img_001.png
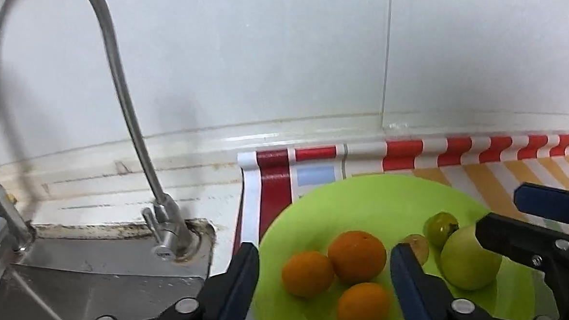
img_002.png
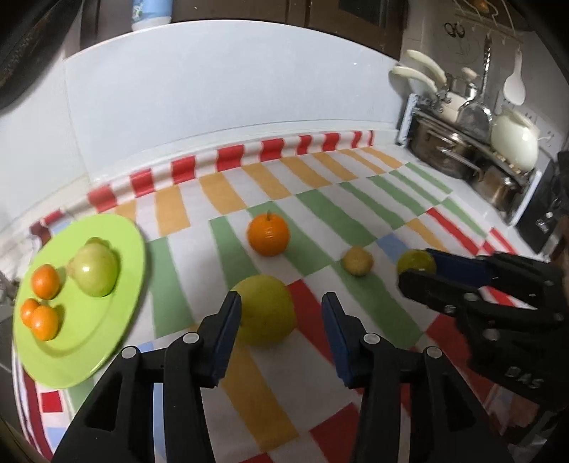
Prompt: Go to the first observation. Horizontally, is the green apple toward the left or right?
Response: Right.

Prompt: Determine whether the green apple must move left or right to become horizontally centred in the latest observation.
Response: Right.

